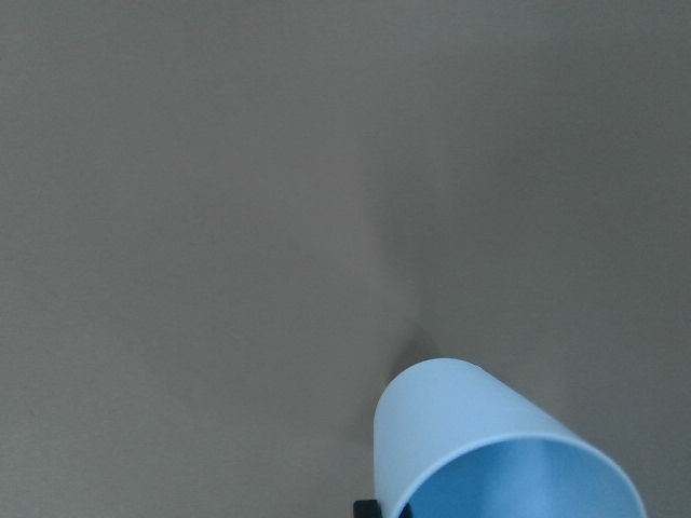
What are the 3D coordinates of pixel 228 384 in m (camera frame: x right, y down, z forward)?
(-0.051, 0.054, 0.219)

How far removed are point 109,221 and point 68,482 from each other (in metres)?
0.111

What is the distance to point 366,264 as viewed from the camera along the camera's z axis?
0.229m

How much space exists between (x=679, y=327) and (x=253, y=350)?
222mm

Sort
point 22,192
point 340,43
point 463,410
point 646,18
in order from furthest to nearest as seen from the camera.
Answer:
1. point 646,18
2. point 340,43
3. point 22,192
4. point 463,410

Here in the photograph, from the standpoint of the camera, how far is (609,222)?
252mm

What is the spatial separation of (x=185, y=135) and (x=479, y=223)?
13.9 centimetres

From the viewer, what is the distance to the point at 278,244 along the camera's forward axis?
221mm

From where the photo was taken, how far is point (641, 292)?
10.17 inches

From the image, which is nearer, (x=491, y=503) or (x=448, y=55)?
(x=491, y=503)

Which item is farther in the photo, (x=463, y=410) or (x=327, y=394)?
(x=327, y=394)

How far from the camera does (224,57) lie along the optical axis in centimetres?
21.2

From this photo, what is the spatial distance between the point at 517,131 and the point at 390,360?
125 millimetres

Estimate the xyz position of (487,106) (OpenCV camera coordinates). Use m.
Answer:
(0.067, -0.073, 0.236)

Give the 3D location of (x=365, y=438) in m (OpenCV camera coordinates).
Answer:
(0.009, 0.083, 0.233)

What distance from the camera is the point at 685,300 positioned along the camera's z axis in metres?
0.264

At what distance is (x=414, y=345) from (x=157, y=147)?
0.144 metres

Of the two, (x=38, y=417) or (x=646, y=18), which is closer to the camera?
(x=38, y=417)

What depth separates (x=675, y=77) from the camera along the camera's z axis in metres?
0.255

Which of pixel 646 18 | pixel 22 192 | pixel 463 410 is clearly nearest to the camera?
pixel 463 410

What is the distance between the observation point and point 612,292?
0.255 meters

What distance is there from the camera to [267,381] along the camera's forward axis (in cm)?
22.3

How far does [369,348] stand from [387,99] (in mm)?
114
